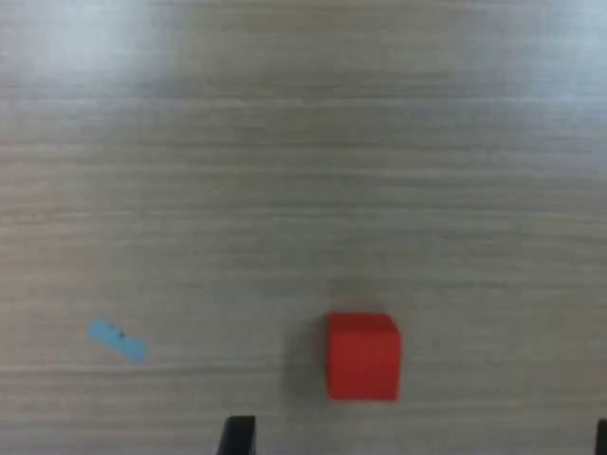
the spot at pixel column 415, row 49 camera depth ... 22 centimeters
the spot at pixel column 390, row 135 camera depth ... 22 centimeters
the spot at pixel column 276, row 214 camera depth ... 23 centimeters
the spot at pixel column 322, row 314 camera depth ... 23 centimeters
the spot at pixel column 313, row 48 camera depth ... 22 centimeters
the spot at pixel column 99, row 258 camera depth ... 22 centimeters
